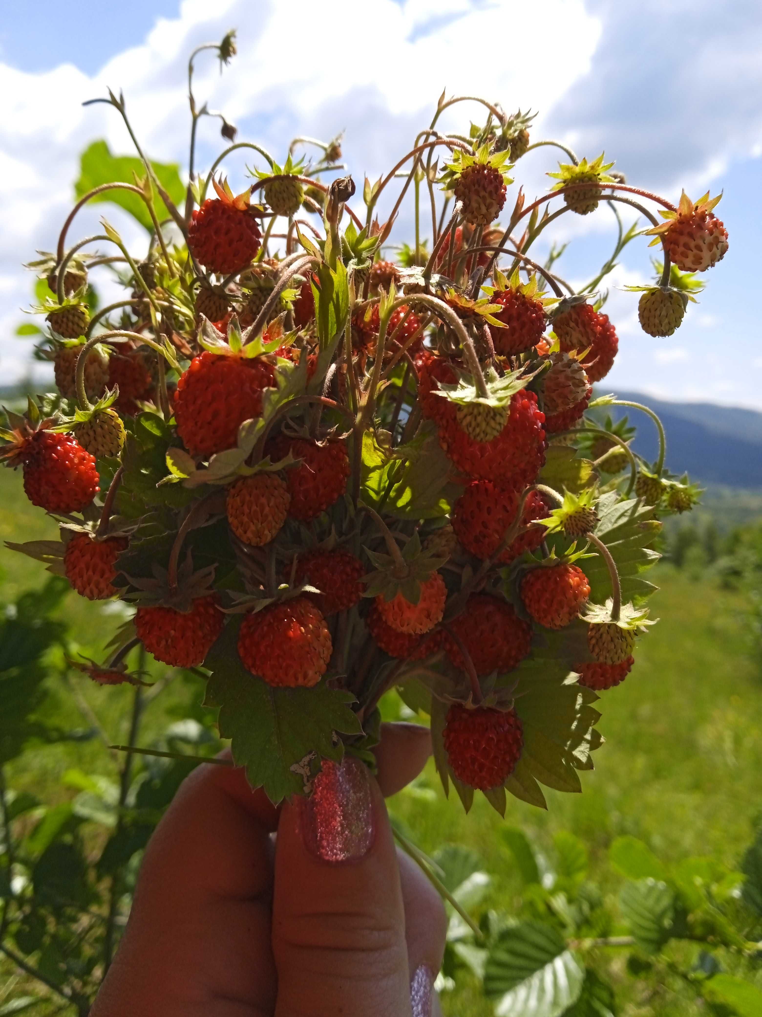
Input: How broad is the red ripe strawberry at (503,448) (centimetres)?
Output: 1.5 cm.
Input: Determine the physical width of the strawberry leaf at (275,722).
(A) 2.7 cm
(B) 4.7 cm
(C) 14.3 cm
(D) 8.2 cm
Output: A
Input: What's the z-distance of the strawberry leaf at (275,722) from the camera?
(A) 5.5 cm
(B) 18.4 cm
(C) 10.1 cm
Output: B
